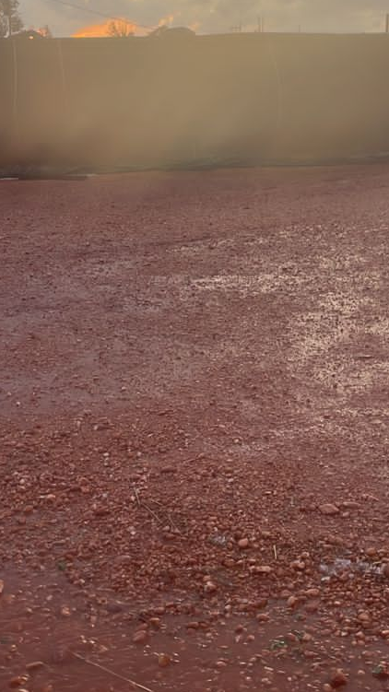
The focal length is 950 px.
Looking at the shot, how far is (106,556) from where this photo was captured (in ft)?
11.4

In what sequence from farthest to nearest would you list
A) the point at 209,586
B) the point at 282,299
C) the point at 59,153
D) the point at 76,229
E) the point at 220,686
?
1. the point at 59,153
2. the point at 76,229
3. the point at 282,299
4. the point at 209,586
5. the point at 220,686

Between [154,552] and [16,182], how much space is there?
14487 mm

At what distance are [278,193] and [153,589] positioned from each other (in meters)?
11.6

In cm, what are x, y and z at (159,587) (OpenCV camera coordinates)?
(-12, 83, 329)

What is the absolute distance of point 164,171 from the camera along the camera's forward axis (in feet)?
61.0

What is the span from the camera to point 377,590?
3.24 m

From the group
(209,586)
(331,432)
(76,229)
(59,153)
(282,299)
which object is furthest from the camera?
(59,153)

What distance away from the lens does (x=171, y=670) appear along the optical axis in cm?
285

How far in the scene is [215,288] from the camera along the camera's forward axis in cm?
757

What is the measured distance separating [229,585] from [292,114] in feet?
55.4

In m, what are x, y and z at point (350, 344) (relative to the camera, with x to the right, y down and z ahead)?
(0.97, -0.01, 5.99)

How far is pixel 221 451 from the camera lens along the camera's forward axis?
432 cm

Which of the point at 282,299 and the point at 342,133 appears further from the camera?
the point at 342,133

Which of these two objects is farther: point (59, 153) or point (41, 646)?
point (59, 153)

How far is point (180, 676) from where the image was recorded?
2819 mm

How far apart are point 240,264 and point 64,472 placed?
472 centimetres

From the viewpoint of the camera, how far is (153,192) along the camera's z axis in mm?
15059

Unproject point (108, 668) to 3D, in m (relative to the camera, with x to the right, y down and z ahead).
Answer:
(-0.26, 0.96, 2.85)

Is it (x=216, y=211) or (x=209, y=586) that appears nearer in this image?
(x=209, y=586)

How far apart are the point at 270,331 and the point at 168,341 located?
726 mm

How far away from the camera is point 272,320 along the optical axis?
6580 millimetres

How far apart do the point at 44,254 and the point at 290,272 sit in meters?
2.46
